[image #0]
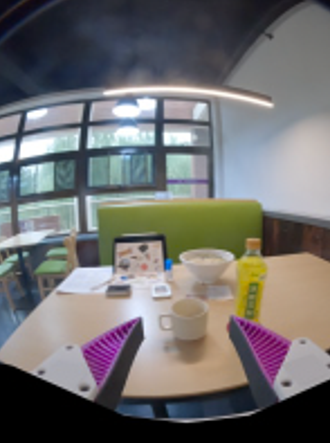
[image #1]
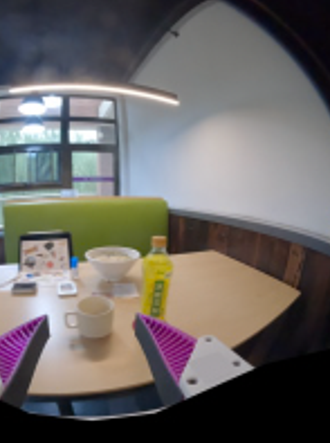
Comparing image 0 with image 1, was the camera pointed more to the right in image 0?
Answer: no
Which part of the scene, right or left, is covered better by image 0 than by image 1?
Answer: left
